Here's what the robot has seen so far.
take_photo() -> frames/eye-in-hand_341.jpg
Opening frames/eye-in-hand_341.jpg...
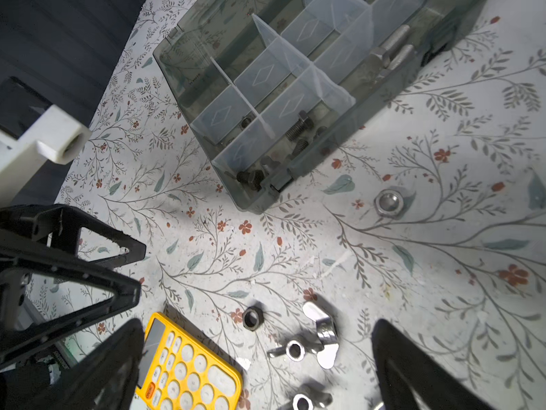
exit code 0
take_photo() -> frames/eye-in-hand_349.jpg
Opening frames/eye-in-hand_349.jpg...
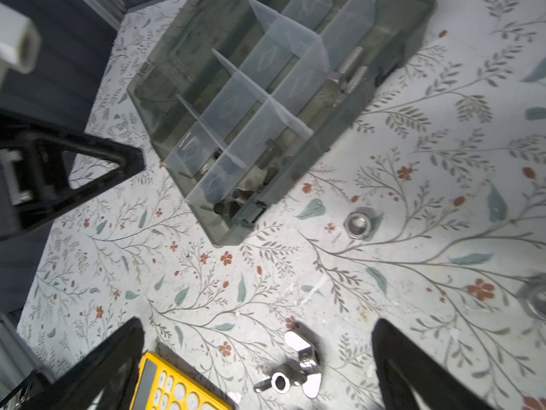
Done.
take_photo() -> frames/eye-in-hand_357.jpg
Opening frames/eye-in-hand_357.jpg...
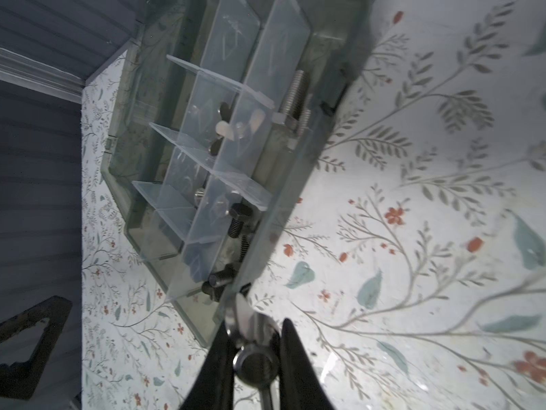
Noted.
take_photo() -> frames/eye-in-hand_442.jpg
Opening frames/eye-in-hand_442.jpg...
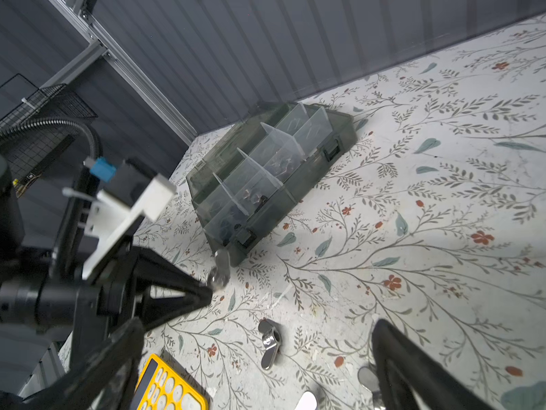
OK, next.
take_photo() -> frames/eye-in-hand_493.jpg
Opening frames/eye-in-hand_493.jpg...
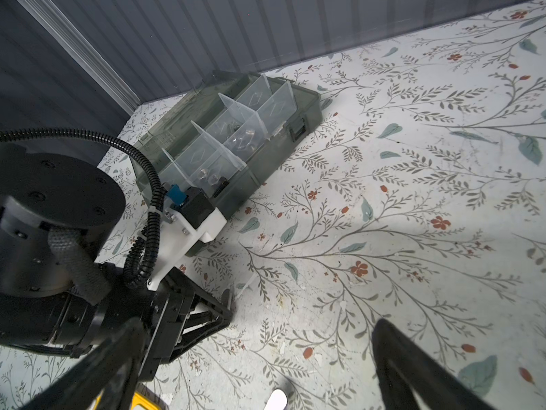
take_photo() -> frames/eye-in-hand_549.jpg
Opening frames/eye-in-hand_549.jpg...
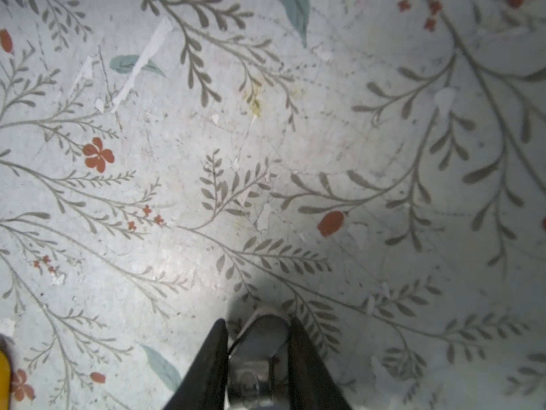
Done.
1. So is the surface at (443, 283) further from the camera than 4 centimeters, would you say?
yes
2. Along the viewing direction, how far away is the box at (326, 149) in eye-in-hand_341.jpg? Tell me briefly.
Maybe 24.7 centimeters.
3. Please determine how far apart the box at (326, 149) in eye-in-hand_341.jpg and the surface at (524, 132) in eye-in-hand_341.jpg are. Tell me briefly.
Around 16.6 centimeters, point to point.
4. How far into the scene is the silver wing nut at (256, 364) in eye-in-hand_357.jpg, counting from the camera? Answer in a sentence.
The camera is 7.1 centimeters from the silver wing nut at (256, 364) in eye-in-hand_357.jpg.
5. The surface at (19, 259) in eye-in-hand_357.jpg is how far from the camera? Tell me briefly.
Depth: 47.1 centimeters.
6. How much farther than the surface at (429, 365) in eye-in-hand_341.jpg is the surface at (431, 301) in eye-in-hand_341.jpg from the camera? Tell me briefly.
About 13.5 centimeters further away.
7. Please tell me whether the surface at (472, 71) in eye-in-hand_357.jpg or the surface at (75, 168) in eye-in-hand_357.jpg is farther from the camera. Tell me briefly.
The surface at (75, 168) in eye-in-hand_357.jpg, I'd say.
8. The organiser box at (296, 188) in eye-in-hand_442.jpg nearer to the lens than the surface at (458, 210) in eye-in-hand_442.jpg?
no
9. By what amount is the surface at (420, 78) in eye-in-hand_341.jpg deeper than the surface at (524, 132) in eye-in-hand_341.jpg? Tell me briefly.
Around 4.1 centimeters, I think.
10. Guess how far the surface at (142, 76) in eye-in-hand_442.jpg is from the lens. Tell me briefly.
Approximately 73.8 centimeters.
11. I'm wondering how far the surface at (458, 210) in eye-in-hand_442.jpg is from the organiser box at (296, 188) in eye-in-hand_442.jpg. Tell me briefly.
About 19.7 centimeters.
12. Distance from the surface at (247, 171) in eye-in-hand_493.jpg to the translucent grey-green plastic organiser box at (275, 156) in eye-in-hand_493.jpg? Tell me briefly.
About 5.3 centimeters, straight-line.
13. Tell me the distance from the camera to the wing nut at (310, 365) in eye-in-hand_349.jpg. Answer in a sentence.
The wing nut at (310, 365) in eye-in-hand_349.jpg sits about 21.7 centimeters away.
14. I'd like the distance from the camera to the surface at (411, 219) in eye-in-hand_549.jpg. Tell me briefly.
Somewhere near 8.9 centimeters.
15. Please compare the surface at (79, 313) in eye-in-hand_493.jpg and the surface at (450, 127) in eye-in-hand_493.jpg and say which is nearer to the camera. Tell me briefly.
The surface at (79, 313) in eye-in-hand_493.jpg, I think.
